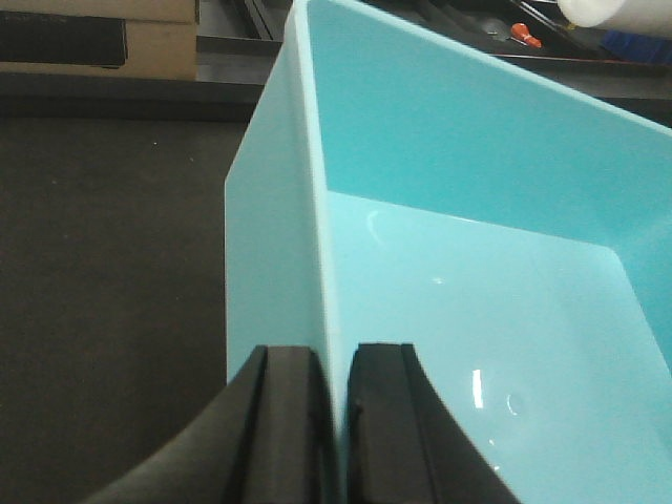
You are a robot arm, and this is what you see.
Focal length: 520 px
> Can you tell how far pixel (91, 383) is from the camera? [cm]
Pixel (91, 383) sits about 51.1 cm away.
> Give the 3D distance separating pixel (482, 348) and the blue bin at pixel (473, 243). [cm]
I get 6.2 cm.
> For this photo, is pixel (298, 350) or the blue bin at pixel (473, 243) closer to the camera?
Pixel (298, 350) is nearer.
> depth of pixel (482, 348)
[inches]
The depth is 10.3 in.
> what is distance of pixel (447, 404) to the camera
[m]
0.241 m or so.
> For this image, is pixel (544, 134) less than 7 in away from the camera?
No.
